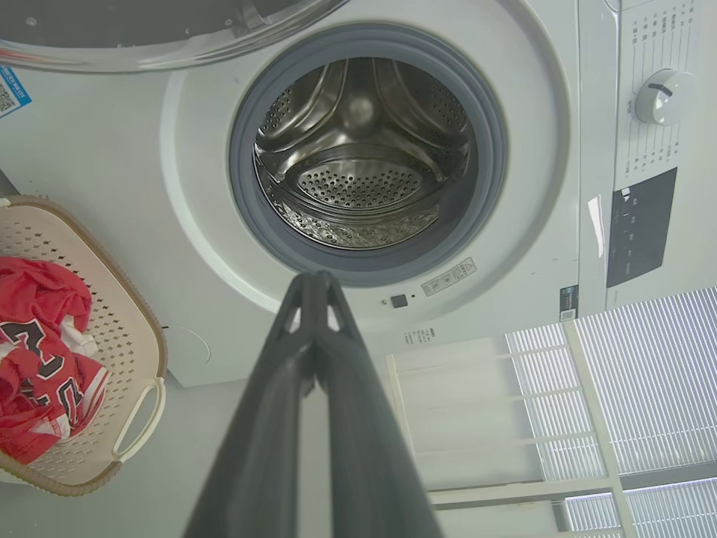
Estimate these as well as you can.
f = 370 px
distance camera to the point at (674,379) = 1708 millimeters
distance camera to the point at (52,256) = 431 millimeters
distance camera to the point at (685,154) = 453 millimeters
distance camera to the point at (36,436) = 358 millimeters
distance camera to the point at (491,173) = 459 millimeters
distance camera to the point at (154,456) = 626 millimeters
